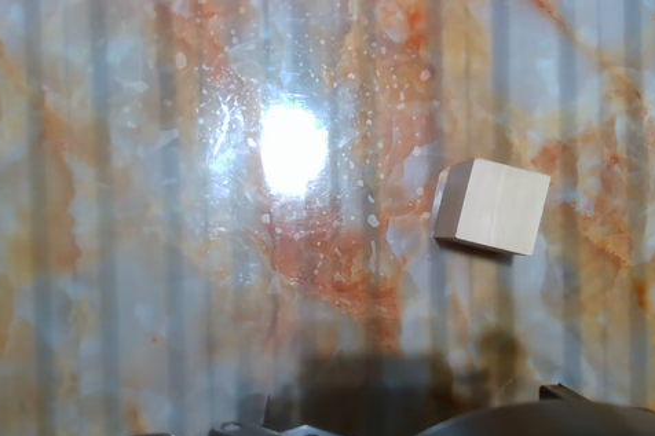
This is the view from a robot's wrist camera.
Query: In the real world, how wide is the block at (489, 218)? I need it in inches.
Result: 2.5
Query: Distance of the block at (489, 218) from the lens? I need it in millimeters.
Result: 378
